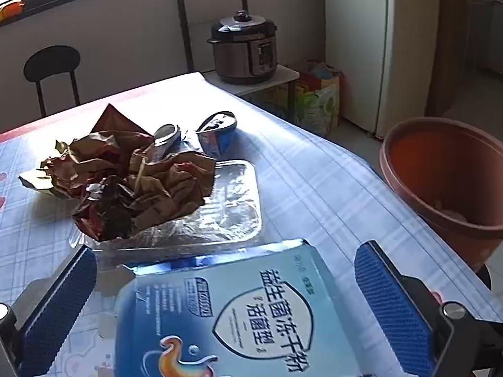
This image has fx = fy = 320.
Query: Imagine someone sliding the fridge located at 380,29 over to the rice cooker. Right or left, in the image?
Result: left
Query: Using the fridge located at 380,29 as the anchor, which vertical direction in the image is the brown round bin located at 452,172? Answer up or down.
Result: down
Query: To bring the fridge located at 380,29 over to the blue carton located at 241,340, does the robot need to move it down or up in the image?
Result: down
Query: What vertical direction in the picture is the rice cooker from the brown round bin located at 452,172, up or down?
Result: up
